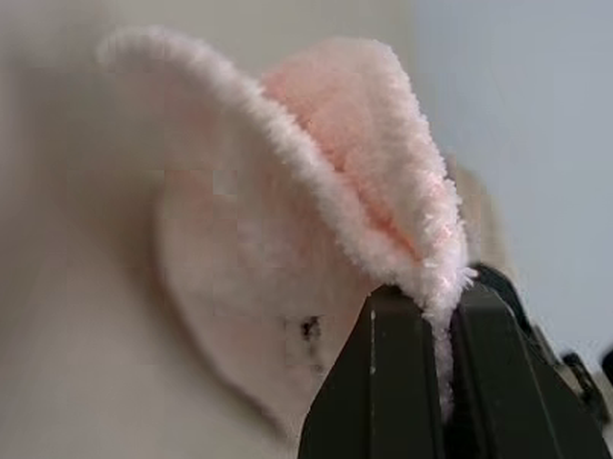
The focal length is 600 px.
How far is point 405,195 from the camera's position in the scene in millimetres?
85

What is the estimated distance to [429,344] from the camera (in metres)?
0.072

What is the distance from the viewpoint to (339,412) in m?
0.065

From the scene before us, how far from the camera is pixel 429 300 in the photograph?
7.7 centimetres

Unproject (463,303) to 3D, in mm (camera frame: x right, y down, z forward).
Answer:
(20, 10, 76)

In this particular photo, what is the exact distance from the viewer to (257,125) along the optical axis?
99 millimetres

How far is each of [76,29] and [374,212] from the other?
5.62 inches

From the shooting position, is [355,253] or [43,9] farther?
[43,9]

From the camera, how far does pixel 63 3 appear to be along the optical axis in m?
0.188

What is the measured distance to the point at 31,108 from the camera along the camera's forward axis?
0.556 feet

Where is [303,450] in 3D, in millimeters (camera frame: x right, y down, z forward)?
(0, 23, 63)

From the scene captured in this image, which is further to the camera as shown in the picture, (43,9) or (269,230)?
(43,9)

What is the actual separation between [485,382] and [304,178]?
44 millimetres

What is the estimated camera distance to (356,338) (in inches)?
2.91

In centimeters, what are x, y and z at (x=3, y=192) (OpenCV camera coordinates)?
(-7.5, -0.9, 15.6)

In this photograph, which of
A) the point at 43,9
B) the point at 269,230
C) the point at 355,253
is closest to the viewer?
the point at 355,253

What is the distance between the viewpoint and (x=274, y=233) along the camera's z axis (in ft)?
0.394

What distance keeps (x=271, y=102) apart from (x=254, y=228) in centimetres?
3.5

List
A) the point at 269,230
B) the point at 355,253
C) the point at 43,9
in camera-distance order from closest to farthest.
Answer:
the point at 355,253 → the point at 269,230 → the point at 43,9

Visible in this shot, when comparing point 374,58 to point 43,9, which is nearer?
point 374,58

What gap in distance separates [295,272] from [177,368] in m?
0.097

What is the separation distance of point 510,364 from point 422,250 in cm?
2.0

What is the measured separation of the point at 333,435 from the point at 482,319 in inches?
0.95
